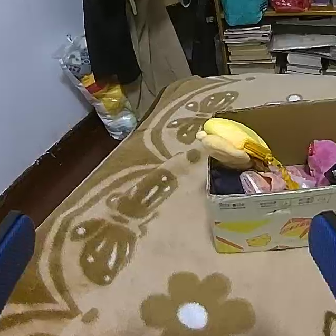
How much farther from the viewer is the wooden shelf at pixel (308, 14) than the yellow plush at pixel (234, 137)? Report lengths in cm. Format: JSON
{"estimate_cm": 74.5}
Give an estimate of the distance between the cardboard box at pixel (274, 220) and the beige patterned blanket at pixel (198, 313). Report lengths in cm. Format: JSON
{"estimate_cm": 12.9}
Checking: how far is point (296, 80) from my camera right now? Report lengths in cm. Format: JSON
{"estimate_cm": 67.2}
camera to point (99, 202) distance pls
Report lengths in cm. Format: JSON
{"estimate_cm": 50.7}
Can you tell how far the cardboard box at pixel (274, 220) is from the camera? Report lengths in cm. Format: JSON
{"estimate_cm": 32.6}
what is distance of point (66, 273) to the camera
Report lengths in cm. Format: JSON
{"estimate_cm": 41.2}
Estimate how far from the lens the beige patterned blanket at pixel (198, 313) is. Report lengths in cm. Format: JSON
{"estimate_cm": 32.8}
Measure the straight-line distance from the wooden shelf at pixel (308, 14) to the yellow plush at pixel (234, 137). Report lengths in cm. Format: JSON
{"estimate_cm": 103.8}
